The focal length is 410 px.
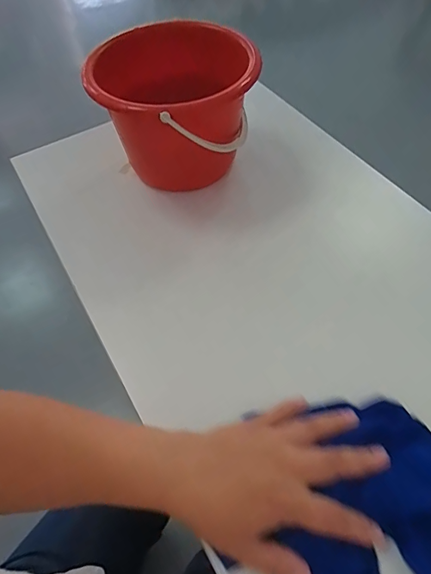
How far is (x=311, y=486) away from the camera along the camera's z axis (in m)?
0.289

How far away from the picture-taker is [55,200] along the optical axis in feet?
1.966

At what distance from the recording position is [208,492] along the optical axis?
274mm

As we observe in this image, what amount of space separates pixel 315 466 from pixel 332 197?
556 millimetres

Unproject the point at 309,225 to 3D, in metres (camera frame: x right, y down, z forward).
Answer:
(0.178, -0.117, 0.777)

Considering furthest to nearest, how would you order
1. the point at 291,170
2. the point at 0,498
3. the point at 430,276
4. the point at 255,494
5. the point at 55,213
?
1. the point at 430,276
2. the point at 291,170
3. the point at 55,213
4. the point at 0,498
5. the point at 255,494

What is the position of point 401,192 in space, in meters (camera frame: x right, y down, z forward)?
(0.342, -0.173, 0.751)

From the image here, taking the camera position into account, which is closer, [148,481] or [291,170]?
[148,481]

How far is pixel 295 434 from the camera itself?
0.312 metres

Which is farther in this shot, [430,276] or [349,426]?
[430,276]

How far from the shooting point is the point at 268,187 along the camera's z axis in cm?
69.9

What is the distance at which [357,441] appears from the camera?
32.0cm

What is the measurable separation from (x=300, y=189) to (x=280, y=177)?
52 millimetres

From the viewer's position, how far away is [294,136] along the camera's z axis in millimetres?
643

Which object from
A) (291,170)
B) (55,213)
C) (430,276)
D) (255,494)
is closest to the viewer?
(255,494)

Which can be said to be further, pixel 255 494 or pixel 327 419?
pixel 327 419

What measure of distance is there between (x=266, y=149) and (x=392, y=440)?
46.8 cm

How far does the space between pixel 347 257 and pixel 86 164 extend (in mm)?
521

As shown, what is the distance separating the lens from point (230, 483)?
0.902 ft

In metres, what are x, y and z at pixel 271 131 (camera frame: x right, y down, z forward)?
(0.085, -0.236, 0.621)

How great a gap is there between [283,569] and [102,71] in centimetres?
58.0

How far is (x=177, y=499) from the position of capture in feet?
0.912

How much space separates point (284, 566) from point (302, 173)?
0.582 metres
